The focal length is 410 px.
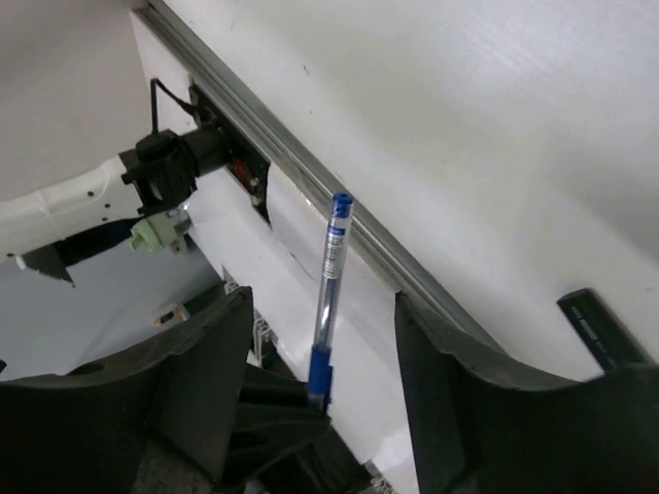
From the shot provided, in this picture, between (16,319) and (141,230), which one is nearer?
(141,230)

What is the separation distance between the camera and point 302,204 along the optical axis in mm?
493

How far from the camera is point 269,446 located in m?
0.228

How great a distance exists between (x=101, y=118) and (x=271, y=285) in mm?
444

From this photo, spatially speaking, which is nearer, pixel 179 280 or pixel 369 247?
pixel 369 247

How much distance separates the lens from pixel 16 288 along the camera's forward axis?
2533mm

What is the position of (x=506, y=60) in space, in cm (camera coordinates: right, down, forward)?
(9.4, -10.3, 22.4)

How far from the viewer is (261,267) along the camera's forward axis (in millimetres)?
758

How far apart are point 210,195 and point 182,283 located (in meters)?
2.304

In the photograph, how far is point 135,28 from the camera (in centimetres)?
66.3

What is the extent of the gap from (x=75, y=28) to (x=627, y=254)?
0.765 m

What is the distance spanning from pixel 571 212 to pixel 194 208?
0.860 meters

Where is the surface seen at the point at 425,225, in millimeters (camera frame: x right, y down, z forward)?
(74, -15, 344)

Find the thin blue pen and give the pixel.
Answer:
(332, 262)

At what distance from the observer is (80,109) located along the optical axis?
70.7cm

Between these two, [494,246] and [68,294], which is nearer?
[494,246]

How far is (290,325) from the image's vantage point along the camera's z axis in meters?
0.781

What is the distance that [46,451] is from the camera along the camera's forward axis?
0.050 m
